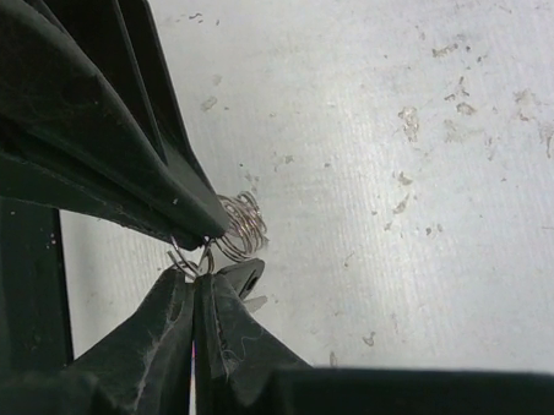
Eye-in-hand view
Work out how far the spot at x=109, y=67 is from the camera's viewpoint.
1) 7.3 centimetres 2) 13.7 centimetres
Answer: 2) 13.7 centimetres
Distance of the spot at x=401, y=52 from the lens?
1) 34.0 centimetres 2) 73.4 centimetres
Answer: 1) 34.0 centimetres
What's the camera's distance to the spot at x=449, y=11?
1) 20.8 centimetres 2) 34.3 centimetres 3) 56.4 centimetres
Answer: 2) 34.3 centimetres
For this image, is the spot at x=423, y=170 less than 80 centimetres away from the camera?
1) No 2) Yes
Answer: 2) Yes
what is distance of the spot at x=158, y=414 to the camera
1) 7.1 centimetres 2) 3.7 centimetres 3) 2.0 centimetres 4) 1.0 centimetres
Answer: 1) 7.1 centimetres
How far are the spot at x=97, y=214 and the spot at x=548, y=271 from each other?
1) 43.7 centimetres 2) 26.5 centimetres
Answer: 2) 26.5 centimetres
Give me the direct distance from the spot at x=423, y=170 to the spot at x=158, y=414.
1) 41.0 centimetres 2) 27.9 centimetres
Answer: 2) 27.9 centimetres
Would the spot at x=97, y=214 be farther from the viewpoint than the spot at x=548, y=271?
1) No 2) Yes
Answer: 1) No
